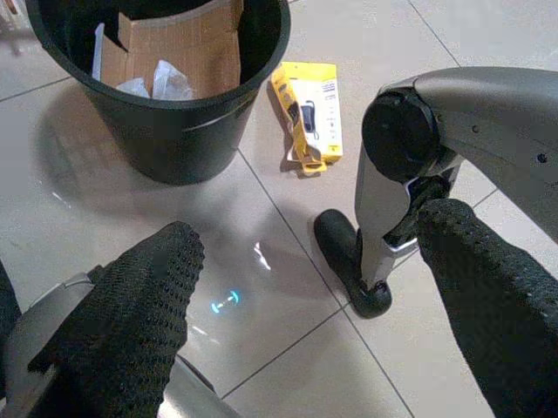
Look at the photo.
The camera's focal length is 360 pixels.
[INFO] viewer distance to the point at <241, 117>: 48 cm.
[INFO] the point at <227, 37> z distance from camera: 46 cm.
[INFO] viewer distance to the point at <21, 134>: 58 cm.
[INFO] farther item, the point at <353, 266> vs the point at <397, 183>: The point at <353, 266>.
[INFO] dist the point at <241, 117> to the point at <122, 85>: 15 cm.
